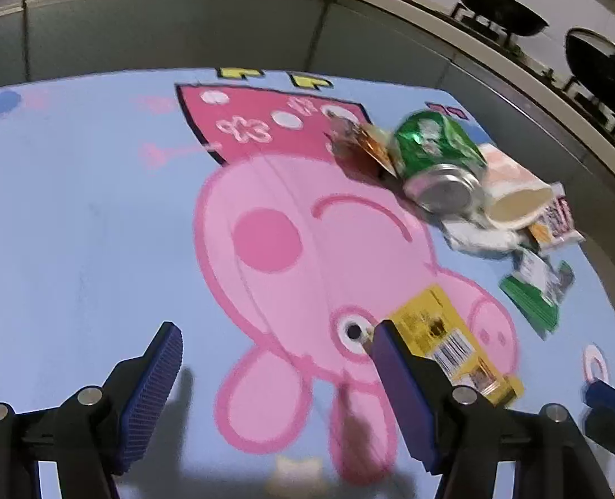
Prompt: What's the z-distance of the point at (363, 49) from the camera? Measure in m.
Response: 0.781 metres

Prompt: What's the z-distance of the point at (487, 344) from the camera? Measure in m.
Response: 0.215 metres

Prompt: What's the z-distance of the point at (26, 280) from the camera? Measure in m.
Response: 0.138 metres

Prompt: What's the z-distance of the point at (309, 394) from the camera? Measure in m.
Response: 0.158 metres

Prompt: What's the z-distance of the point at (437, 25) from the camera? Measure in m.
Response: 0.627 metres

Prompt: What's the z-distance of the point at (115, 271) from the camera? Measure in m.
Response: 0.162 metres

